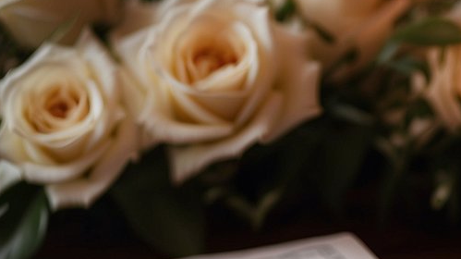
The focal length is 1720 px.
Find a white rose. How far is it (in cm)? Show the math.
Location: (214, 74)
Edges: (118, 29), (309, 118)
Apparent size = √((309 - 118)² + (118 - 29)²) = 211 px
True size ≈ 10.8 cm
Depth = focal length × true size / apparent size = 1720 × 10.8 / 211 = 88.0 cm
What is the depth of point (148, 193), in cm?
91.3
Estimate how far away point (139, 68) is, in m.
0.883
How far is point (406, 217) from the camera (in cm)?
98.9
